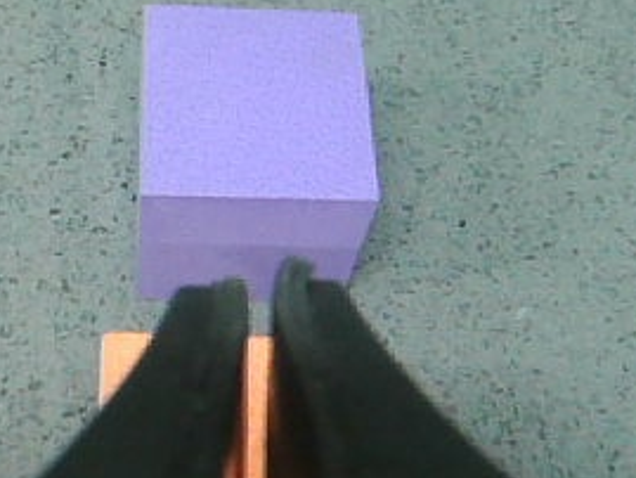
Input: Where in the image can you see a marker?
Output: marker not visible
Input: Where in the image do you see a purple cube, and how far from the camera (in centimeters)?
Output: [256, 145], 29 centimeters
